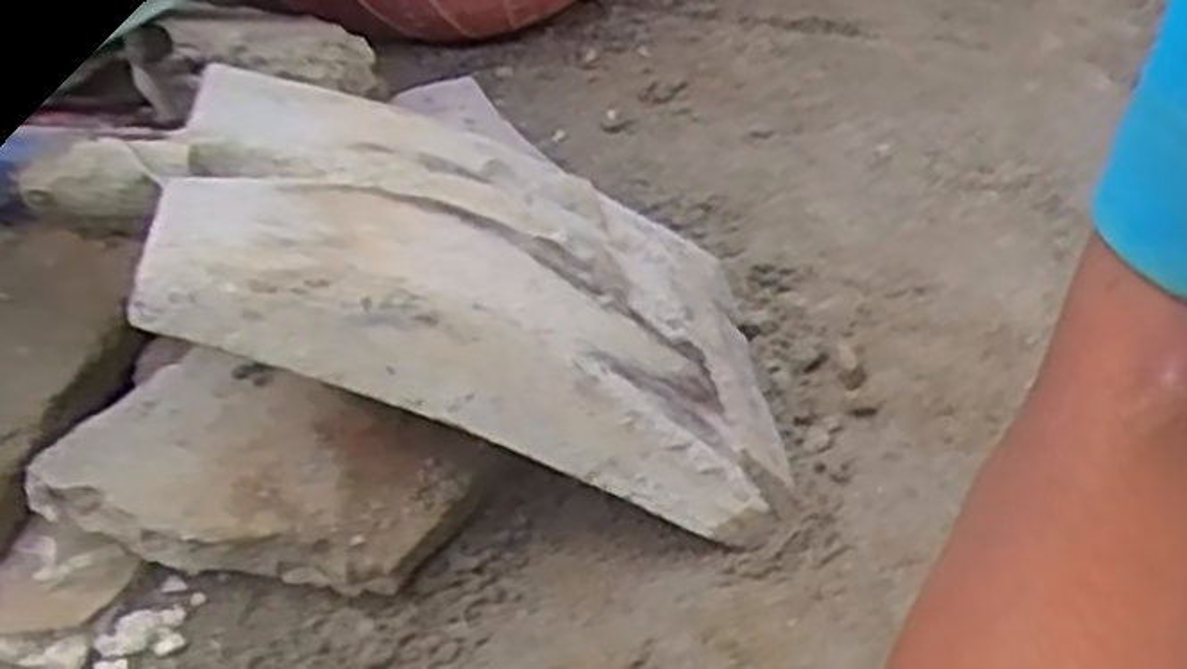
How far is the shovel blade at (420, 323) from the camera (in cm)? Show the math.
Edge pixels: (149, 230), (791, 468)
Physical size ≈ 32.2 cm
Size in the image = sqrt((791 - 149)^2 + (468 - 230)^2) = 685 px
Focal length ≈ 1220 px
Depth = focal length * physical size / size in the image = 1220 * 32.2 / 685 = 57.3 cm
